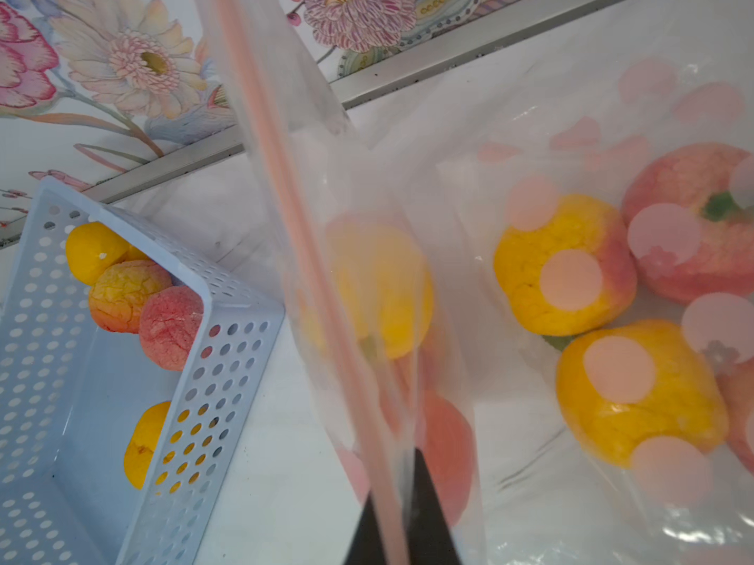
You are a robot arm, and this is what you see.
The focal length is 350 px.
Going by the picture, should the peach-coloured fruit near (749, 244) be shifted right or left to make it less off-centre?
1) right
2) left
2
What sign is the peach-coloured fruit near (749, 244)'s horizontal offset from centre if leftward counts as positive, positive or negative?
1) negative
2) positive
1
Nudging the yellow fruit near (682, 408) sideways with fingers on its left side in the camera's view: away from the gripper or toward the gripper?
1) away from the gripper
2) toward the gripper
1
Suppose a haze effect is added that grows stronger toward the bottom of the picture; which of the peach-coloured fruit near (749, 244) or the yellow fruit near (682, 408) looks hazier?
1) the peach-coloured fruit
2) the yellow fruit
2
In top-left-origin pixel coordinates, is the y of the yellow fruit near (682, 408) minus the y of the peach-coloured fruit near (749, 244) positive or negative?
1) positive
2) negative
1
